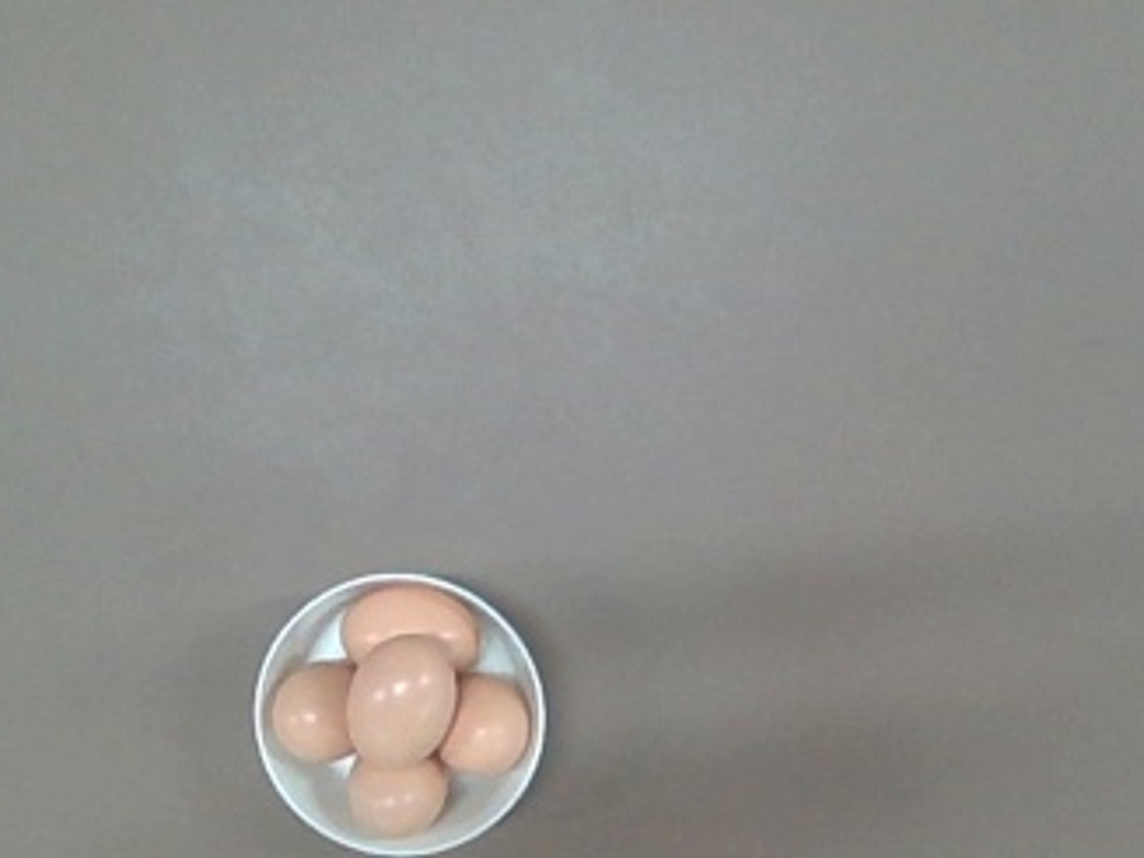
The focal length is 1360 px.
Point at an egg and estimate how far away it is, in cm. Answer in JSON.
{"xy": [404, 702], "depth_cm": 54.2}
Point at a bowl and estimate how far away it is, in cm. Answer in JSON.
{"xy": [481, 800], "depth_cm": 57.1}
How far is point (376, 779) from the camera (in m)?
0.561
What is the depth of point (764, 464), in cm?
59.0
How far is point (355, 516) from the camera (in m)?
0.591
